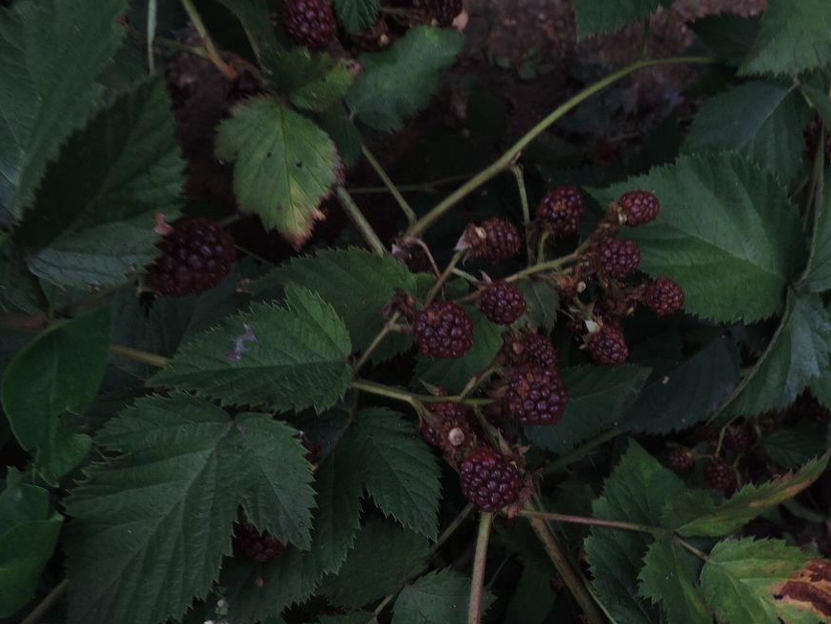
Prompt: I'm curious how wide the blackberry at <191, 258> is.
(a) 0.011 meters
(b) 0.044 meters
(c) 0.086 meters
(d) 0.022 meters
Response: d

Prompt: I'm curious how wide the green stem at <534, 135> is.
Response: 0.003 meters.

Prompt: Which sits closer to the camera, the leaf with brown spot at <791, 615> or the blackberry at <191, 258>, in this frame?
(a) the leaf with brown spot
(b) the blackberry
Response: b

